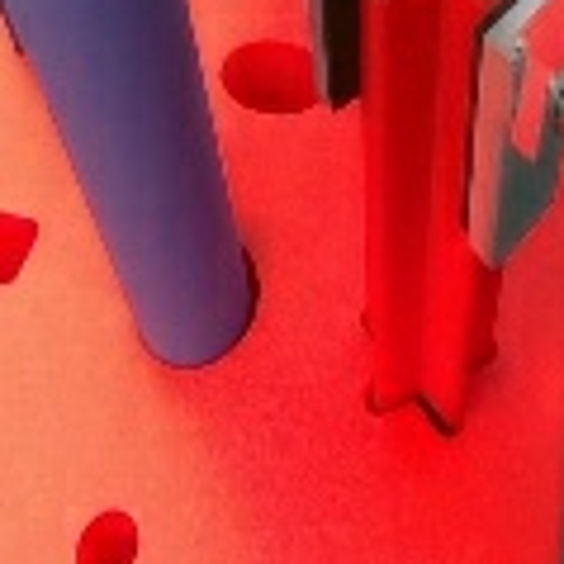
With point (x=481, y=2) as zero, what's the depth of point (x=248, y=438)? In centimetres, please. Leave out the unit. 8.7
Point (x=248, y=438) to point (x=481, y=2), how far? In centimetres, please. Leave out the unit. 11.4
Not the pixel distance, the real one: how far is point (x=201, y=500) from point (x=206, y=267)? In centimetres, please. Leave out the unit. 4.5
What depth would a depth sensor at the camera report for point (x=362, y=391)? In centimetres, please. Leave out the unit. 20.0
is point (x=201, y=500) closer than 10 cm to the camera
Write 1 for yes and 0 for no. 0
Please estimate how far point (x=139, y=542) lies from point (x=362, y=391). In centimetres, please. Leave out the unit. 6.3
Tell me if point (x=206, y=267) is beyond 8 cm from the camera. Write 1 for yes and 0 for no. 1
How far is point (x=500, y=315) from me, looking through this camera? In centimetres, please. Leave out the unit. 20.4
